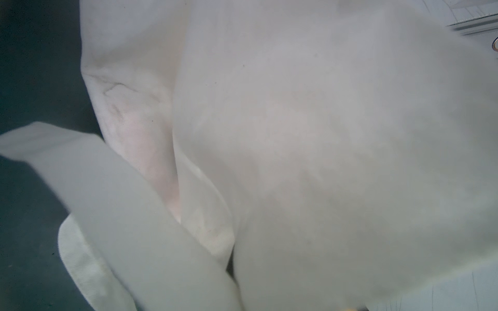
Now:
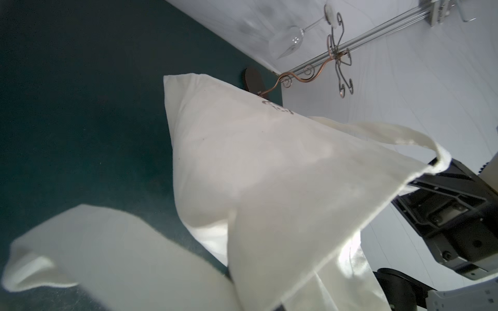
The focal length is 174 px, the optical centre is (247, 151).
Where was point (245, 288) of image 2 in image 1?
moved
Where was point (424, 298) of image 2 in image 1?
moved
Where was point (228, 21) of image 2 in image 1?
out of view
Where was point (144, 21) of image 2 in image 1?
out of view
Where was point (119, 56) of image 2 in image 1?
out of view
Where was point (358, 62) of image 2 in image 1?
out of view
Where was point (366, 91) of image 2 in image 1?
out of view
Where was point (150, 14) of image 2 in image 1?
out of view
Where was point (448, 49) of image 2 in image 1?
out of view
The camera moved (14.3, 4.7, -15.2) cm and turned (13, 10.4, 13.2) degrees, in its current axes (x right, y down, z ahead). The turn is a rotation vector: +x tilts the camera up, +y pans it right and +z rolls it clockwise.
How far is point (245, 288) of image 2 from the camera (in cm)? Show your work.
Same point in image 1: it moved, so can't triangulate
Estimated depth: about 11.2 cm
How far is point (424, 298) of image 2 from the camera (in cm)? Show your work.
Same point in image 1: it moved, so can't triangulate
Estimated depth: about 34.2 cm
